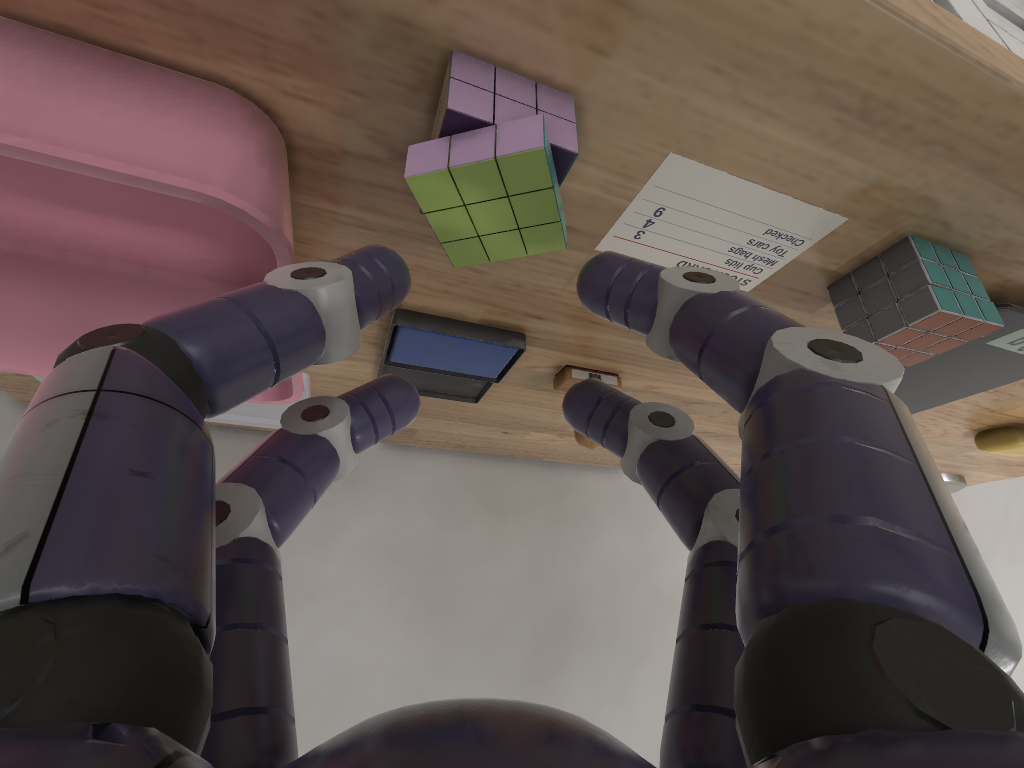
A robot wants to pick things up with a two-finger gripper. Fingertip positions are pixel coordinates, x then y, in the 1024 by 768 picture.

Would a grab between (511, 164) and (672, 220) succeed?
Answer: No

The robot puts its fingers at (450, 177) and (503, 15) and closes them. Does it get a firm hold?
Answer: No

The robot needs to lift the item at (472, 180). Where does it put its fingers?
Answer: [[390, 151], [593, 158]]

